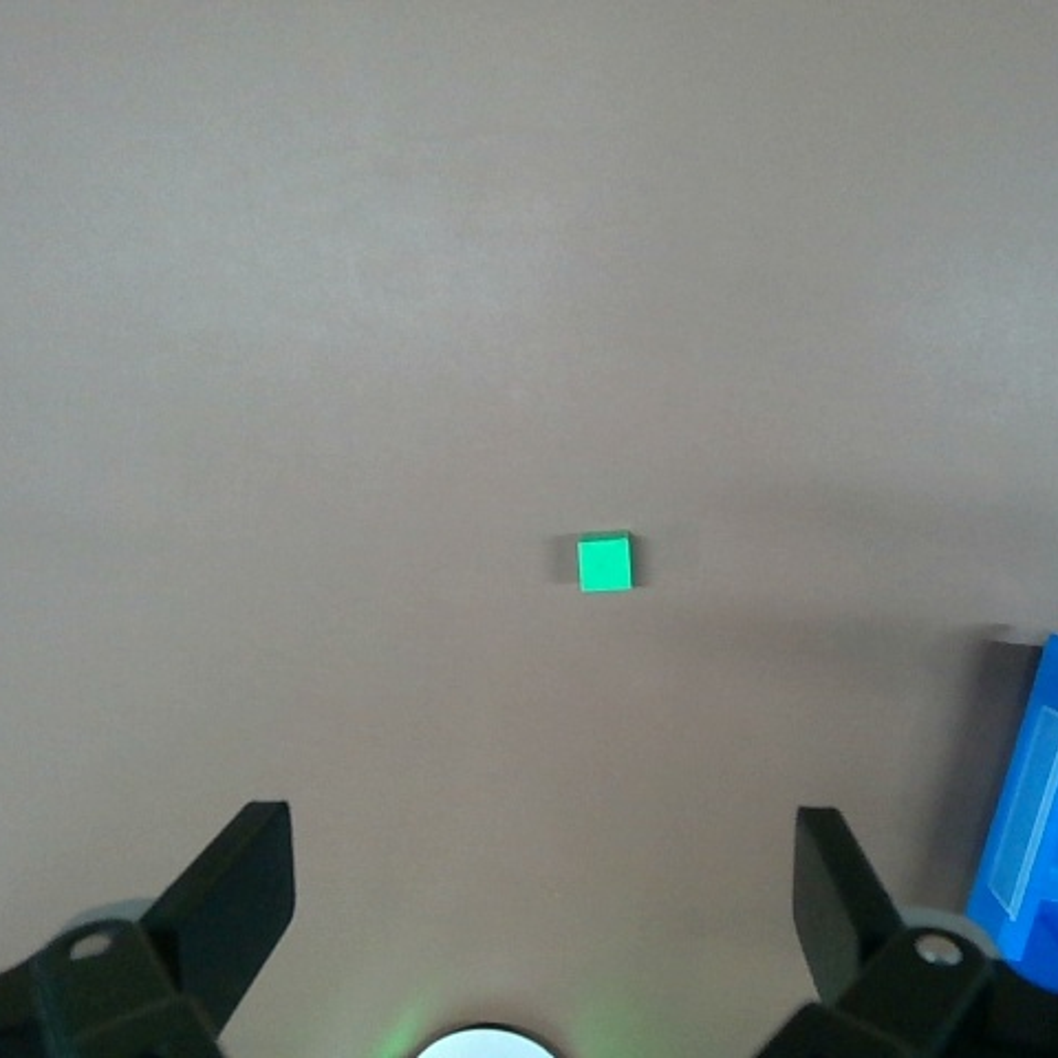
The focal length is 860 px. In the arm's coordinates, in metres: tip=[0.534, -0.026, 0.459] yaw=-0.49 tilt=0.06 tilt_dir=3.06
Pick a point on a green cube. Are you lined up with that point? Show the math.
Green cube: pixel (607, 563)
Where the gripper would land: (618, 558)
Offset right in the picture ≈ -0.008 m
Offset up in the picture ≈ -0.003 m
Picture right, in the arm's axes = (cos(yaw), sin(yaw)) = (cos(-0.49), sin(-0.49)) = (0.882, -0.471)
Picture up, in the arm's axes = (-sin(yaw), cos(yaw)) = (0.471, 0.882)
Move = offset right × picture right + offset up × picture up = -0.008 × (0.882, -0.471) + (-0.003) × (0.471, 0.882) = (-0.008, 0.001) m
Target = tip + move = (0.534, -0.026) + (-0.008, 0.001) = (0.526, -0.025) m
Length of the move = √((-0.008)² + 0.001²) = 0.008 m
Lined up (within 0.02 m)? 0.008 < 0.02, so yes
